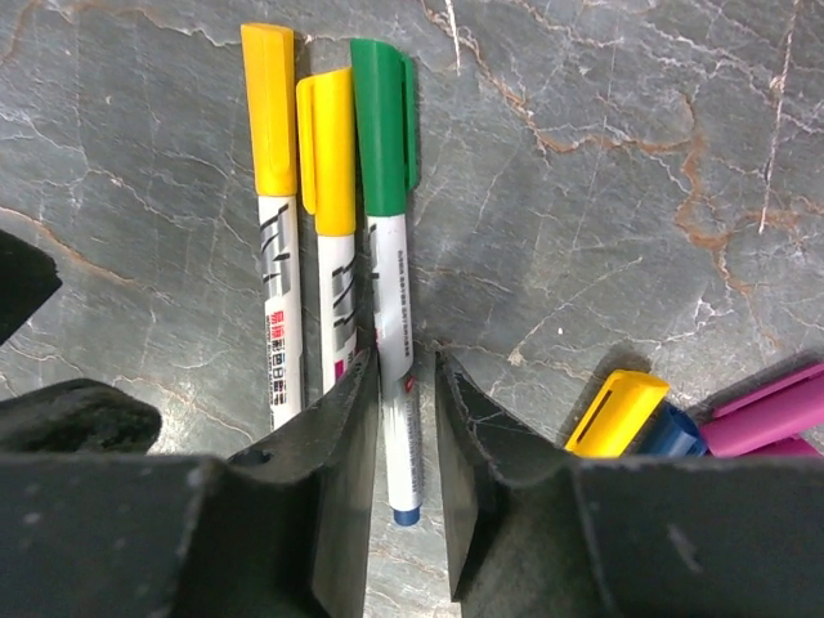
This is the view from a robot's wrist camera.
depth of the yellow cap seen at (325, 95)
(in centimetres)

The camera is 12.0 cm from the yellow cap seen at (325, 95).

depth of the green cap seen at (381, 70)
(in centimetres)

The camera is 11.6 cm from the green cap seen at (381, 70).

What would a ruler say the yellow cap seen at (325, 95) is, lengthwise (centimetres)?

Maybe 3.9 cm.

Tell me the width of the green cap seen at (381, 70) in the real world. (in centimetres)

Something like 1.5 cm.

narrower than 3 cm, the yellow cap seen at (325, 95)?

Yes.

